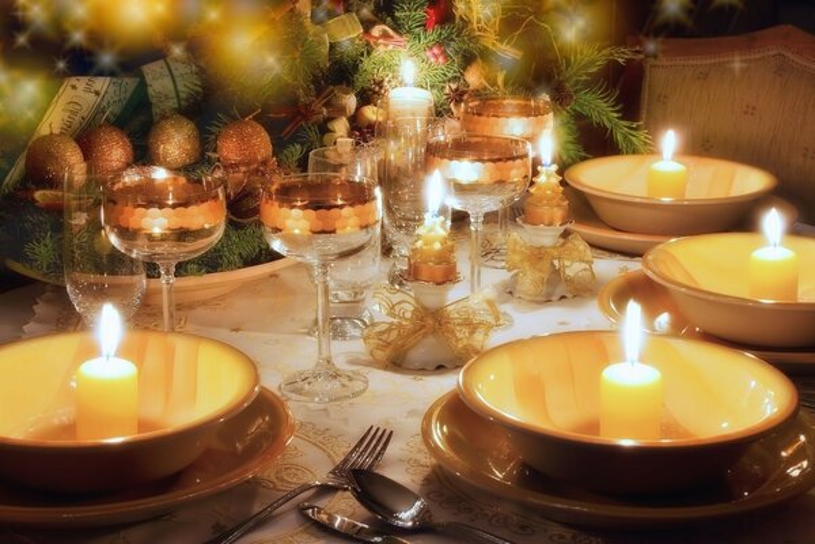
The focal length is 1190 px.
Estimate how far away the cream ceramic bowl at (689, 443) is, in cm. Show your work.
Endpoints: (457, 384), (796, 411)
Real size ≈ 28.3 cm
Size in pixels = √((796 - 457)² + (411 - 384)²) = 340 px
Depth = focal length · real size / size in pixels = 1190 · 28.3 / 340 = 99.0 cm
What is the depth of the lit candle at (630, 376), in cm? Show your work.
Endpoints: (633, 300), (630, 440)
Real size ≈ 11.0 cm
Size in pixels = √((633 - 630)² + (440 - 300)²) = 140 px
Depth = focal length · real size / size in pixels = 1190 · 11.0 / 140 = 93.5 cm
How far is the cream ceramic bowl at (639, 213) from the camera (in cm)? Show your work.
Endpoints: (564, 179), (776, 186)
Real size ≈ 30.9 cm
Size in pixels = √((776 - 564)² + (186 - 179)²) = 212 px
Depth = focal length · real size / size in pixels = 1190 · 30.9 / 212 = 173.4 cm
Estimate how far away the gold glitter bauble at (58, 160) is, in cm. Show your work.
Endpoints: (24, 161), (84, 161)
Real size ≈ 7.4 cm
Size in pixels = 84 - 24 = 60 px
Depth = focal length · real size / size in pixels = 1190 · 7.4 / 60 = 146.8 cm
